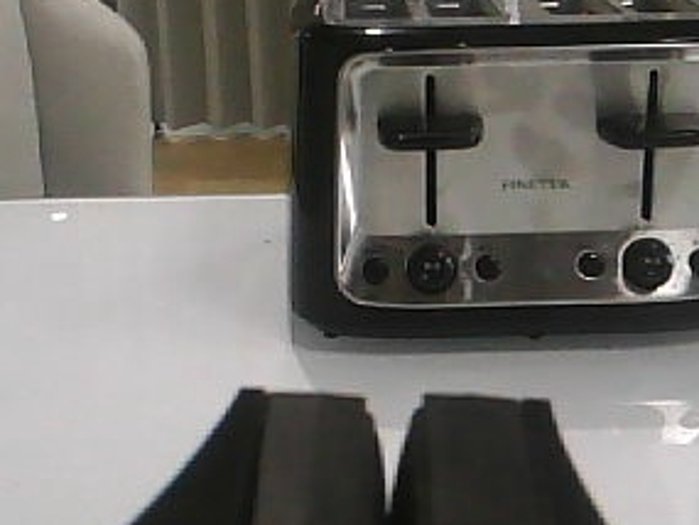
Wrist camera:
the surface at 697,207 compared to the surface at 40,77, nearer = The surface at 697,207
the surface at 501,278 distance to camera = 63.7 cm
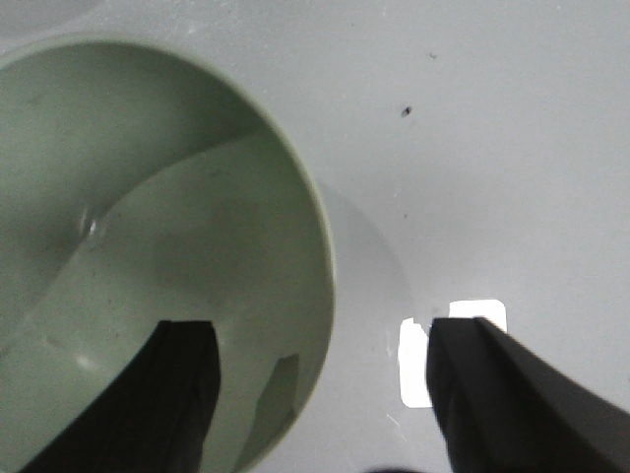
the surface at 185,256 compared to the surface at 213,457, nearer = The surface at 213,457
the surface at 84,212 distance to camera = 19.3 cm
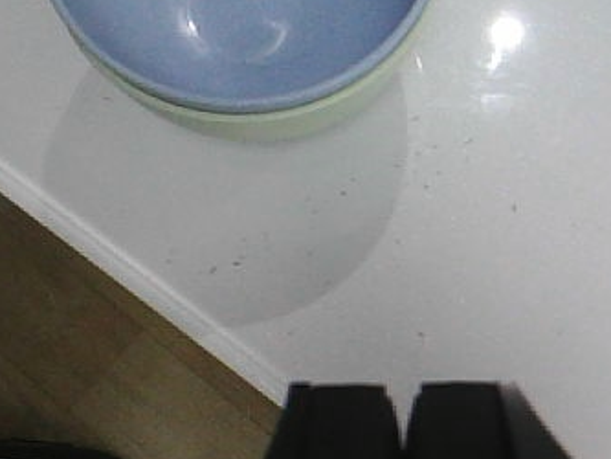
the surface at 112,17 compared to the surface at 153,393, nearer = The surface at 112,17
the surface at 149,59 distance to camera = 33.7 cm
